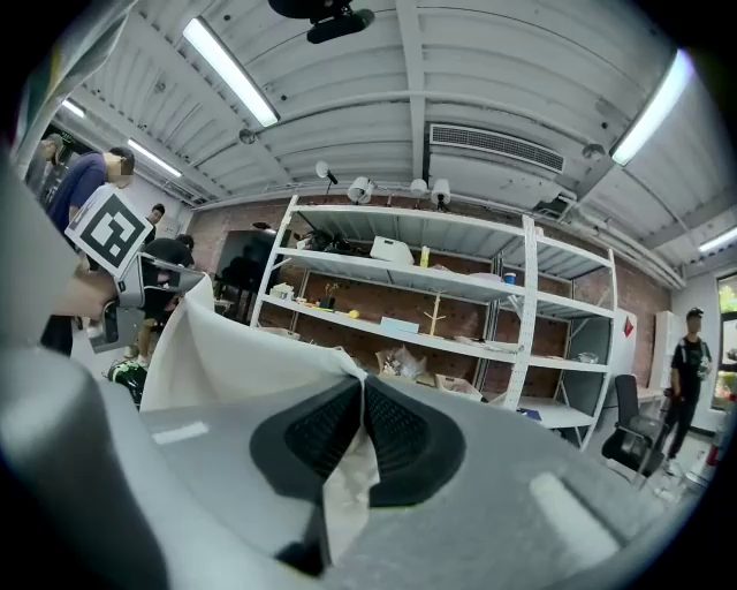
If I'm looking through this camera, how far away is the surface at (316, 202)?
A. 128 centimetres
B. 640 centimetres
C. 219 centimetres
D. 374 centimetres

C. 219 centimetres

Range to the surface at (412, 302)?
A. 106 centimetres
B. 259 centimetres
C. 166 centimetres
D. 405 centimetres

C. 166 centimetres

How far away does the surface at (395, 159) sit from the point where this was shot?
A. 172 centimetres
B. 91 centimetres

A. 172 centimetres

Between the surface at (453, 141) and the surface at (496, 193), which is at greater depth?
A. the surface at (453, 141)
B. the surface at (496, 193)

B. the surface at (496, 193)

What's the camera depth reading for the surface at (464, 151)?
A. 69 centimetres
B. 115 centimetres

B. 115 centimetres

